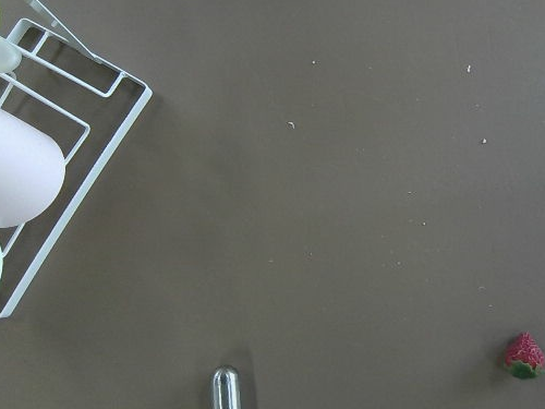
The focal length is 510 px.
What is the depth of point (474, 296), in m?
0.444
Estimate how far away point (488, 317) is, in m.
0.442
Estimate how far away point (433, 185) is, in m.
0.459
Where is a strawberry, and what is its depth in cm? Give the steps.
Location: (525, 359)
Edge pixels: (508, 370), (539, 347)
Span in pixels = sqrt((539 - 508)^2 + (370 - 347)^2) = 39 px
Physical span: about 3.2 cm
Depth = focal length * physical span / span in pixels = 510 * 3.2 / 39 = 41.8 cm
